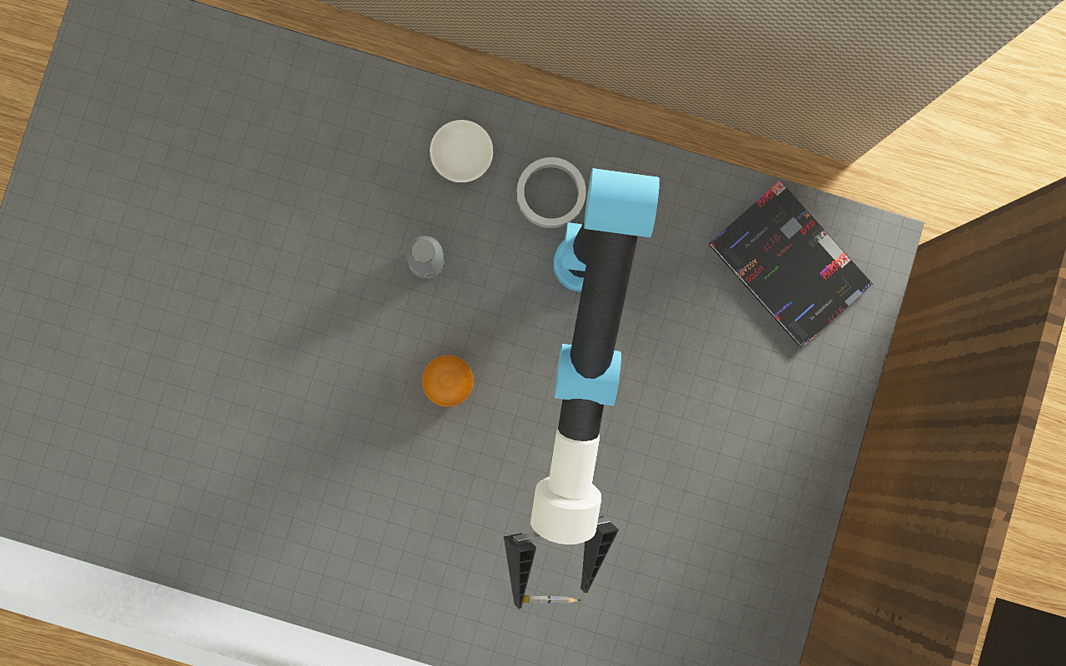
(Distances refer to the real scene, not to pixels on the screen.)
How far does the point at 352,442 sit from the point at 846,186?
1241mm

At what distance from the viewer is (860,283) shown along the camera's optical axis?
2.170 metres

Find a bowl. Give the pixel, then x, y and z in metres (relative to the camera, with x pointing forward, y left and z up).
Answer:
(461, 151), at (2.181, 0.099, 0.254)

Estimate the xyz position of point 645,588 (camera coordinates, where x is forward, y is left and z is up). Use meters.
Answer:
(2.148, -0.155, -0.351)

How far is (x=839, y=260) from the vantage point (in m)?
2.172

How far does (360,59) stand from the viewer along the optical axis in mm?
2190

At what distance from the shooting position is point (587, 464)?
5.658 ft

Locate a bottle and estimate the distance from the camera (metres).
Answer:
[425, 257], 2.055 metres

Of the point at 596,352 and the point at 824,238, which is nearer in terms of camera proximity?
the point at 596,352

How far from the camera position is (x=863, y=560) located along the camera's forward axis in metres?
2.182

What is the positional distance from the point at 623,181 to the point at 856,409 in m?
0.813

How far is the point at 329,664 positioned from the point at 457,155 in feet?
2.382

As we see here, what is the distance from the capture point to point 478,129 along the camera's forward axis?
7.124 feet

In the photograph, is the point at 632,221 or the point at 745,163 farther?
the point at 745,163

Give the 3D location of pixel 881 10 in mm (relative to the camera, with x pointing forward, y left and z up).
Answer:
(2100, -469, 434)

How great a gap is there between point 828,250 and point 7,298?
1.137 meters

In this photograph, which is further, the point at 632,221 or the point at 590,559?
the point at 590,559

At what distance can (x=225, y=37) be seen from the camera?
2.186 metres

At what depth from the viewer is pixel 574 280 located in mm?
2141
